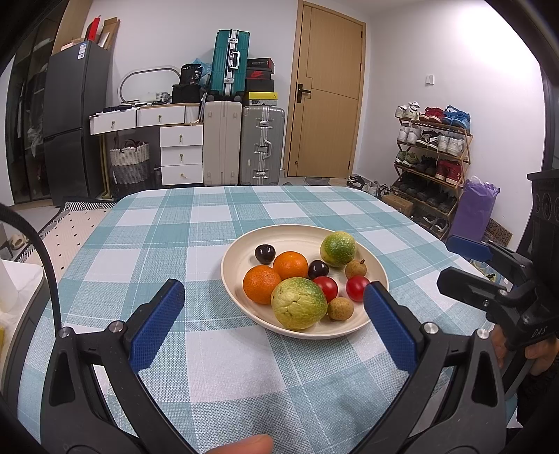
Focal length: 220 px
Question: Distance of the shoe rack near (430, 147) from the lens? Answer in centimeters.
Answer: 140 cm

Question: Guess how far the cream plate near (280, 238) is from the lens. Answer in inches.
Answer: 14 in

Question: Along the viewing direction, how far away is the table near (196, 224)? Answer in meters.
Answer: 0.41 m

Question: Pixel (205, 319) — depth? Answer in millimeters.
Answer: 217 mm

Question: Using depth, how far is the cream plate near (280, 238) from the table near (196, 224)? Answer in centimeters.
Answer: 17 cm

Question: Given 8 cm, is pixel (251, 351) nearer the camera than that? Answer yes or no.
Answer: No

